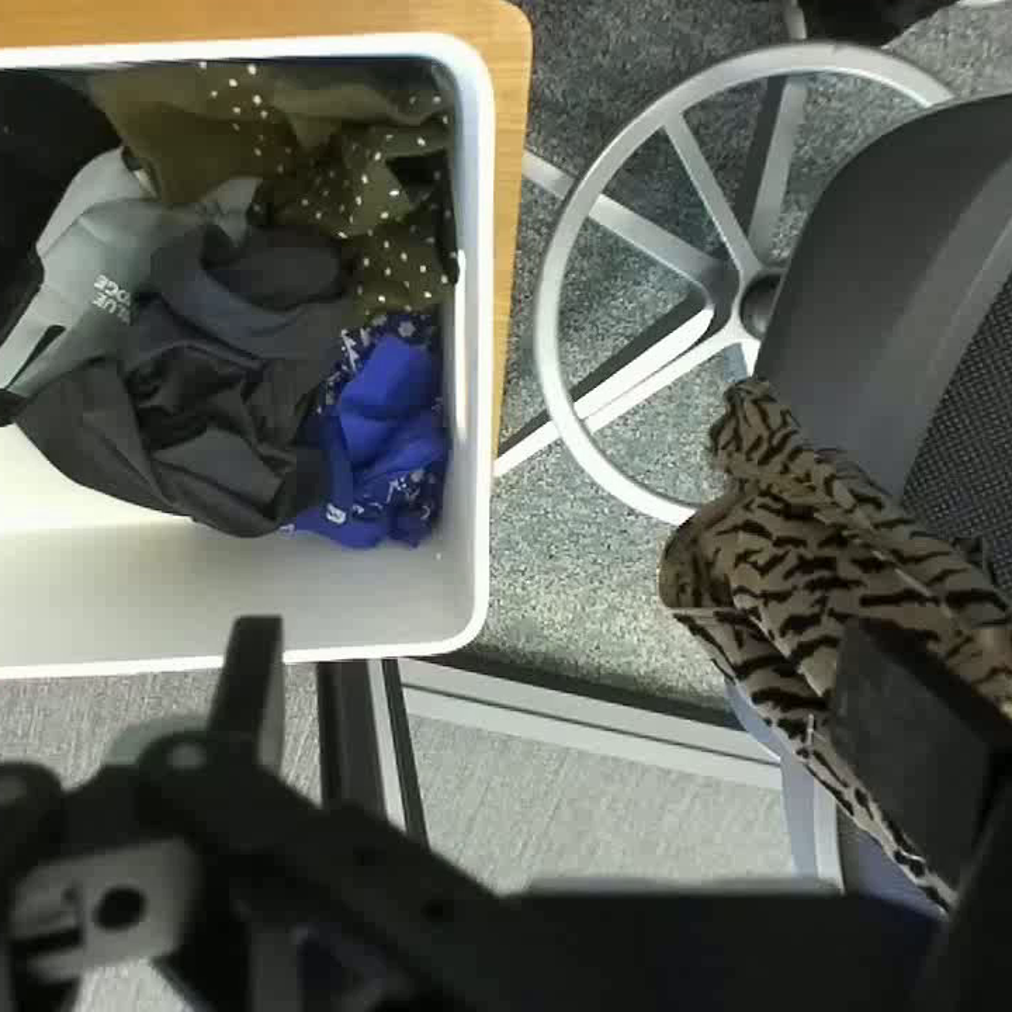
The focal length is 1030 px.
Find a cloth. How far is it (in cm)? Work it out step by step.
Location: (167, 423)
Opposite edges: (163, 511), (198, 232)
Size in pixels = √((198 - 163)² + (511 - 232)²) = 281 px
Physical size ≈ 14.8 cm
Distance = focal length × physical size / size in pixels = 1030 × 14.8 / 281 = 54.2 cm
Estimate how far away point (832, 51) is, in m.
1.026
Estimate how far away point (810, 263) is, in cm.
58.1
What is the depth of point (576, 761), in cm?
165.5
